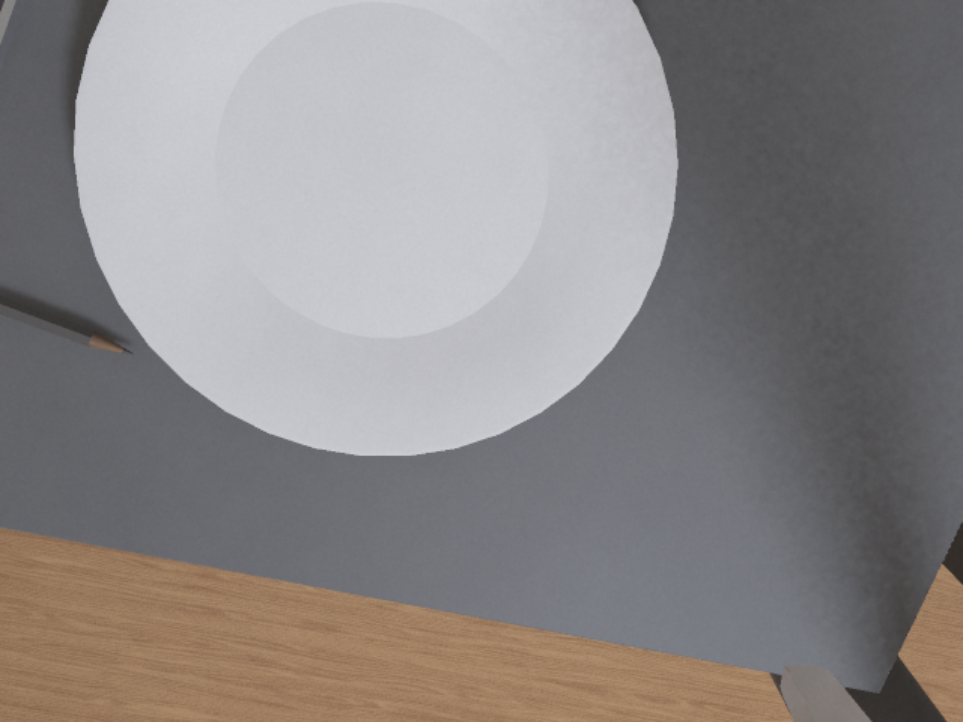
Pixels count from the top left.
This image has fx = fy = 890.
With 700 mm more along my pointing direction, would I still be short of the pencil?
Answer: Nope
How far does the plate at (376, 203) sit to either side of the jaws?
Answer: 25 mm left
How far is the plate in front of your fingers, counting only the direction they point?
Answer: 314 mm
